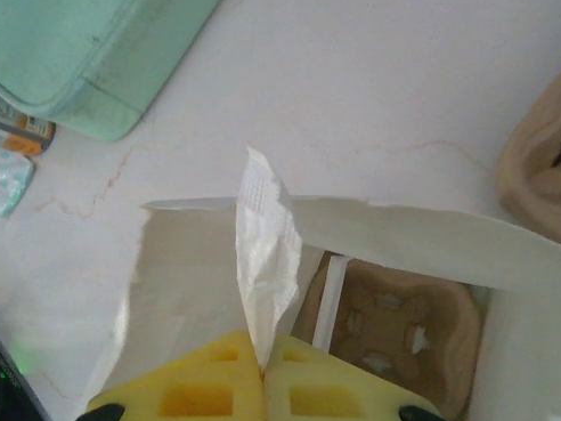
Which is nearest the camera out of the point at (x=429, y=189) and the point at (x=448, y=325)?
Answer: The point at (x=448, y=325).
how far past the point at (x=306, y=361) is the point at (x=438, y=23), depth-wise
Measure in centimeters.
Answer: About 27.3 centimeters.
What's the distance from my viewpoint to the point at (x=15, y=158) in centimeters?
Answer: About 44.6 centimeters.
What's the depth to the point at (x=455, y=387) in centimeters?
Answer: About 28.2 centimeters.
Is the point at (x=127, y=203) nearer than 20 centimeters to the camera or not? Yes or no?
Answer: No.
